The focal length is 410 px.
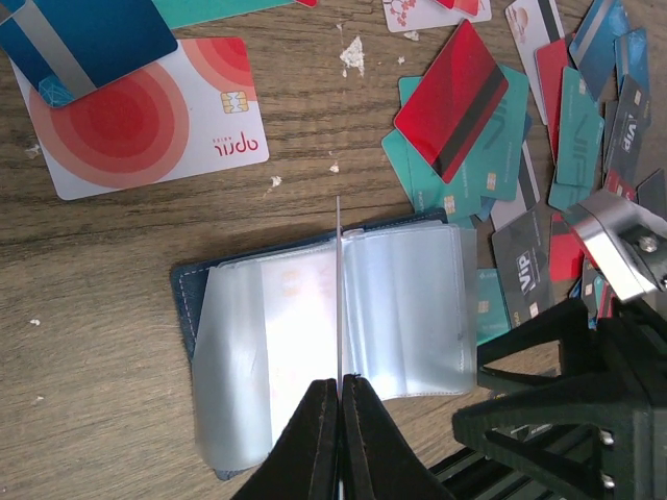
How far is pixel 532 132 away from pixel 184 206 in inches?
9.58

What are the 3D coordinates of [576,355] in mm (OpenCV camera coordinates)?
(133, 57, 224)

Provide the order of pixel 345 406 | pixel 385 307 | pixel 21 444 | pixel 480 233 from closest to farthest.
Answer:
pixel 345 406, pixel 21 444, pixel 385 307, pixel 480 233

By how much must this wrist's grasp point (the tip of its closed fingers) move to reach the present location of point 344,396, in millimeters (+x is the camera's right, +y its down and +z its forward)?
(1, -7, -15)

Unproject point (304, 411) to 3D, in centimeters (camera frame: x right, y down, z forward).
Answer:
(-0.6, 2.8, 7.3)

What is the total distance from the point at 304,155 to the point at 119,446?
15.2cm

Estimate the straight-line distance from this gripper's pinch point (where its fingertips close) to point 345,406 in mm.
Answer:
19

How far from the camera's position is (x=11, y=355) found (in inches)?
5.79

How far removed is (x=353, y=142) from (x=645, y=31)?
0.325 metres

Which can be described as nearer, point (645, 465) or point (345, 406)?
point (345, 406)

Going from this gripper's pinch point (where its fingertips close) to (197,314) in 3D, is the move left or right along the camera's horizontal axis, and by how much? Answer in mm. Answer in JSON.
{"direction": "left", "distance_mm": 61}

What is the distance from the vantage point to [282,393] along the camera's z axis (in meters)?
0.191

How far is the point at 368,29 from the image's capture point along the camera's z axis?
21.0 cm

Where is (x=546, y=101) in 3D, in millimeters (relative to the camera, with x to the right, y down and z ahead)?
(151, -110, 293)

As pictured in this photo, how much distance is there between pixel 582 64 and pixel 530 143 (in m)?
0.085

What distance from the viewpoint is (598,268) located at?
17.2 cm

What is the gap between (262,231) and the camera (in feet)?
0.631

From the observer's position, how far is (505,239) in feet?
0.933

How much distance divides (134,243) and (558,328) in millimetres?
217

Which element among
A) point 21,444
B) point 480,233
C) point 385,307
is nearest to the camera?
point 21,444

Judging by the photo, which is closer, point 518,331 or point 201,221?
point 201,221

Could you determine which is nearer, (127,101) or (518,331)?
(127,101)

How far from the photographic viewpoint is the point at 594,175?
33.9cm

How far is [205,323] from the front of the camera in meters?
0.171

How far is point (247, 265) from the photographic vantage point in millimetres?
175

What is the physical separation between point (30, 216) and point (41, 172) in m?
0.016

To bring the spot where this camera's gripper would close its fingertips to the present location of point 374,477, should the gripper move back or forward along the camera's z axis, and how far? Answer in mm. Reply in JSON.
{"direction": "back", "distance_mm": 41}
